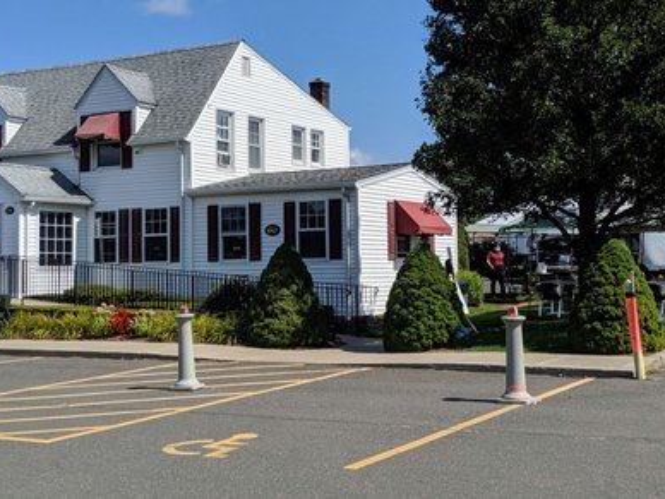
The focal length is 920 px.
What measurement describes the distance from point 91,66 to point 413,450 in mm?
25753

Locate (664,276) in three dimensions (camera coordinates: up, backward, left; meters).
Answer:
(-0.71, -23.82, -8.63)

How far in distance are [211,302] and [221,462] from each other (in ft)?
45.3

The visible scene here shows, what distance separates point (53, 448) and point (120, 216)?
18.4m

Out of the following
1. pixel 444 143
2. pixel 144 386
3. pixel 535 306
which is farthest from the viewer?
pixel 535 306

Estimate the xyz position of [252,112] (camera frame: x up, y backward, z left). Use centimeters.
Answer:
(405, -2739, 235)

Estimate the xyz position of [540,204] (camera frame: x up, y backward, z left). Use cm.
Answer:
(82, -1682, -381)

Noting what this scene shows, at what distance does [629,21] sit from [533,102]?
2030 millimetres

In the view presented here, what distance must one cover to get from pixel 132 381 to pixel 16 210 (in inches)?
523

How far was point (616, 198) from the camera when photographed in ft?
55.5

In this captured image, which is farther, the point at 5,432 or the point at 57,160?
the point at 57,160

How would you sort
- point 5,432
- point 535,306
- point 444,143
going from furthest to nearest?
point 535,306
point 444,143
point 5,432

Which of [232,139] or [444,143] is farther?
[232,139]

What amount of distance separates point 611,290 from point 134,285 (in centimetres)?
1484

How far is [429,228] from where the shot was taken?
23889mm

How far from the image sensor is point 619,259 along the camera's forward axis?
1450cm

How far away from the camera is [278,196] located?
23598mm

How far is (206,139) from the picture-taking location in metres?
25.5

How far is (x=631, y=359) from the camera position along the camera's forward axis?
13531 millimetres

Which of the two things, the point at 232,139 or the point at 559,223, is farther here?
the point at 232,139

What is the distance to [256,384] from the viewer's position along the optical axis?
12897 mm

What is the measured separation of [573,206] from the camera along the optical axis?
1895 centimetres

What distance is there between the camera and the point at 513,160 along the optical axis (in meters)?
15.8
